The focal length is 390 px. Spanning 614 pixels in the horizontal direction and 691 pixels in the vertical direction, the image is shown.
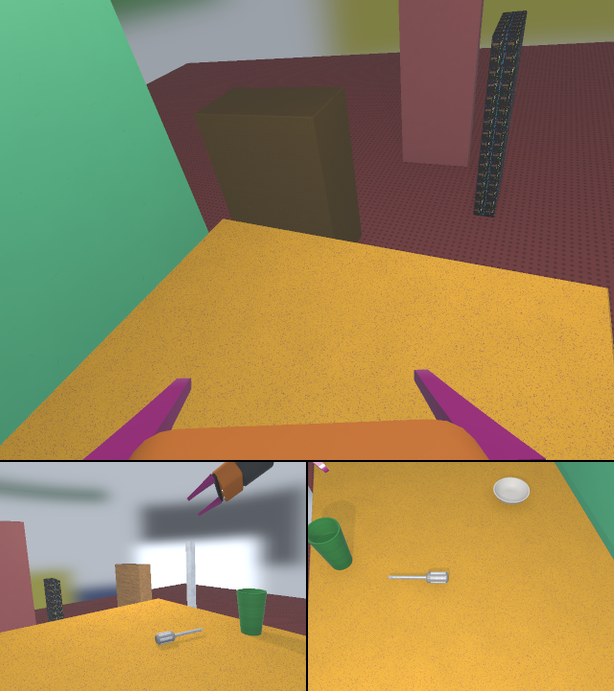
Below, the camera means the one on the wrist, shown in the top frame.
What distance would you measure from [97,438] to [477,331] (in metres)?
0.51

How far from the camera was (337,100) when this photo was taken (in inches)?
59.48

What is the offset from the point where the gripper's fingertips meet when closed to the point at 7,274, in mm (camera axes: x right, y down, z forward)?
(-421, 1, 389)

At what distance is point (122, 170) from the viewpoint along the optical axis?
686mm

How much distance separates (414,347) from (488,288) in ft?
0.49

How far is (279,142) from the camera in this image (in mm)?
1497

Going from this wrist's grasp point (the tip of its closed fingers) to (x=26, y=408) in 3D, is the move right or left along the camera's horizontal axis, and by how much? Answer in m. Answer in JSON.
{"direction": "left", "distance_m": 0.432}

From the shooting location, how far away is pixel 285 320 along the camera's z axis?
1.917 feet

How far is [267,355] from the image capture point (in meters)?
0.54

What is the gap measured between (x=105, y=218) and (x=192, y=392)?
1.120ft

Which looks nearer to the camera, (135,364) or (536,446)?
(536,446)

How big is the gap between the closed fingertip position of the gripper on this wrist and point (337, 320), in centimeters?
41.5

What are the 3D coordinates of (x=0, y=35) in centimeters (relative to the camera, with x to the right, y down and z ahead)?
(-39.3, -24.9, 50.0)

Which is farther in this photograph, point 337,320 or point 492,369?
point 337,320

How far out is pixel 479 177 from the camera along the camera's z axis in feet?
6.08

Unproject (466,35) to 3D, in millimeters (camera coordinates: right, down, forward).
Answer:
(789, -959, 1926)

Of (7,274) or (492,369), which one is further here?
(7,274)

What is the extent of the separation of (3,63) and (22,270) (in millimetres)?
284

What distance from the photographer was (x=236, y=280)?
67.2 centimetres

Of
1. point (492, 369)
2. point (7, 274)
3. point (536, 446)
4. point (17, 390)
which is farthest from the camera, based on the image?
point (17, 390)

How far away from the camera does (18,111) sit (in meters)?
0.53

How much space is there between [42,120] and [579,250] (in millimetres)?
1943

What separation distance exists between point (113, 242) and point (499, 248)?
1.65 meters

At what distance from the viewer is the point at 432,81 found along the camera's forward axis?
213.1cm

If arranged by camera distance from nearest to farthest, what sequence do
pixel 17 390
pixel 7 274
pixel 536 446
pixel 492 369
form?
pixel 536 446 → pixel 492 369 → pixel 7 274 → pixel 17 390

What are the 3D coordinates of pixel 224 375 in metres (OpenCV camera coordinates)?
(-0.113, 0.197, 0.529)
